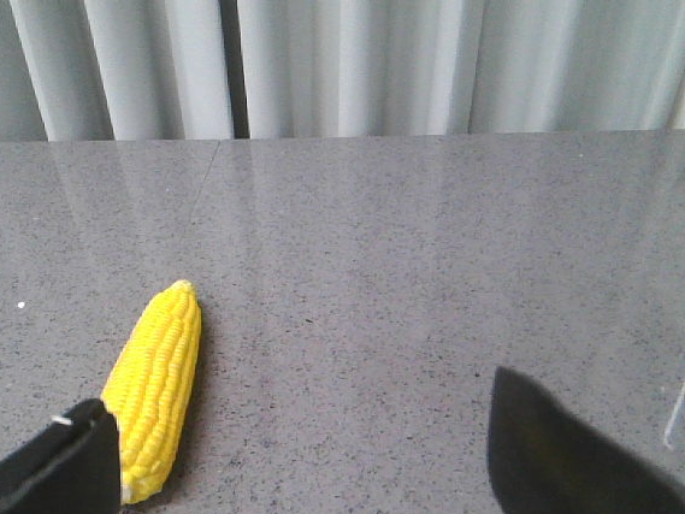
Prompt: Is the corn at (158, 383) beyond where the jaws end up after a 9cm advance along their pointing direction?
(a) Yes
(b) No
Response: a

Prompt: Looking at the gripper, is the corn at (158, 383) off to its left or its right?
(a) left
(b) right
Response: a

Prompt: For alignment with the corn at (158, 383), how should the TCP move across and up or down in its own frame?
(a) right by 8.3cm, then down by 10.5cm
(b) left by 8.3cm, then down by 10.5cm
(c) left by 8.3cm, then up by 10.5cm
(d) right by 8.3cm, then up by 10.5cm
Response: b

